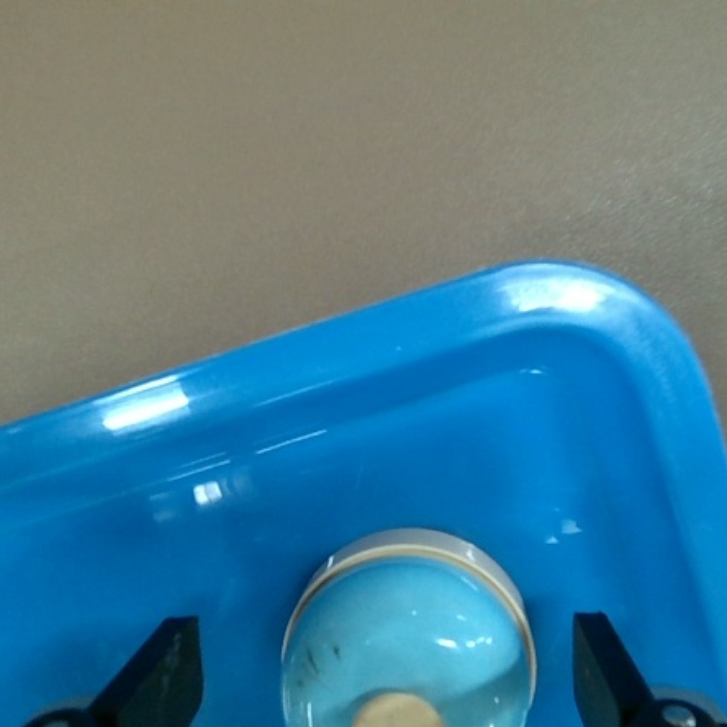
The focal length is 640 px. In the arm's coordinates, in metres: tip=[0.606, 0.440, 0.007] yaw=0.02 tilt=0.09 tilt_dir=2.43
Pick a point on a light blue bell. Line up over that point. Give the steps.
Light blue bell: at (410, 655)
Where the gripper would land: (386, 626)
Offset right in the picture ≈ 0.009 m
Offset up in the picture ≈ 0.006 m (as if seen from straight overhead; perspective puts the point's pixel below the landing spot)
Picture right, in the arm's axes = (cos(yaw), sin(yaw)) = (cos(0.02), sin(0.02)) = (1.000, 0.020)
Picture up, in the arm's axes = (-sin(yaw), cos(yaw)) = (-0.020, 1.000)
Move = offset right × picture right + offset up × picture up = 0.009 × (1.000, 0.020) + 0.006 × (-0.020, 1.000) = (0.009, 0.006) m
New position = tip + move = (0.606, 0.440) + (0.009, 0.006) = (0.615, 0.446) m
Length of the move = √(0.009² + 0.006²) = 0.011 m
Lined up before the move (within 0.02 m)? 0.011 < 0.02, so yes
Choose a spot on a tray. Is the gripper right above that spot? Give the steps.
Tray: at (392, 408)
Where the gripper would land: (386, 626)
Offset right in the picture ≈ 0.002 m
Offset up in the picture ≈ 0.056 m
Picture right, in the arm's axes = (cos(yaw), sin(yaw)) = (cos(0.02), sin(0.02)) = (1.000, 0.020)
Picture up, in the arm's axes = (-sin(yaw), cos(yaw)) = (-0.020, 1.000)
Move = offset right × picture right + offset up × picture up = 0.002 × (1.000, 0.020) + 0.056 × (-0.020, 1.000) = (0.001, 0.056) m
New position = tip + move = (0.606, 0.440) + (0.001, 0.056) = (0.607, 0.496) m
Length of the move = √(0.001² + 0.056²) = 0.056 m
Lined up (within 0.02 m)? 0.056 ≥ 0.02, so no
